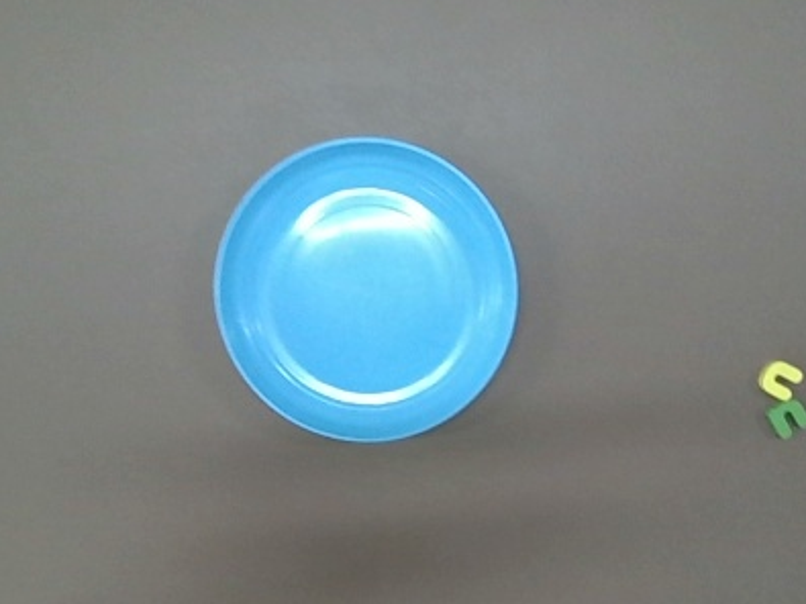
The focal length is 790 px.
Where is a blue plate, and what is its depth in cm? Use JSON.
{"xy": [368, 292], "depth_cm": 53.3}
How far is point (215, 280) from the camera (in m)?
0.539
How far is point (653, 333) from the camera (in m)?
0.543
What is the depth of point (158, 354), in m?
0.549
